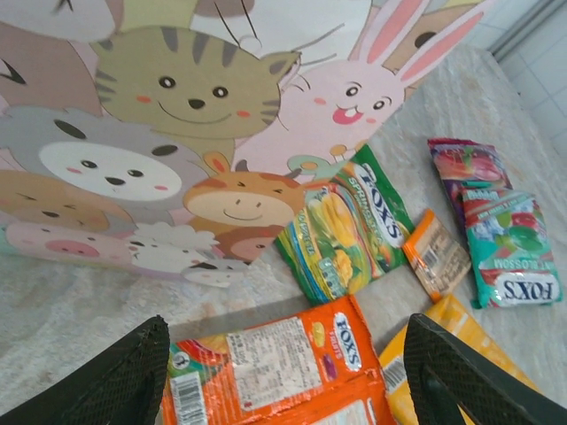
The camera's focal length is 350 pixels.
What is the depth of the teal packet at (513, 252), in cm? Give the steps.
Real size ≈ 13.4 cm
Edge pixels: (507, 190), (518, 303)
Apparent size = √((518 − 507)² + (303 − 190)²) = 114 px
Distance = focal length × real size / apparent size = 350 × 13.4 / 114 = 41.1 cm
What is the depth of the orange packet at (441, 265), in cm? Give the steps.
Real size ≈ 7.2 cm
Edge pixels: (414, 233), (457, 285)
Apparent size = √((457 − 414)² + (285 − 233)²) = 67 px
Distance = focal length × real size / apparent size = 350 × 7.2 / 67 = 37.6 cm
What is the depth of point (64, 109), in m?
0.102
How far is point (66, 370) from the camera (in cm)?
21.2
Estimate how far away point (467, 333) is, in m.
0.319
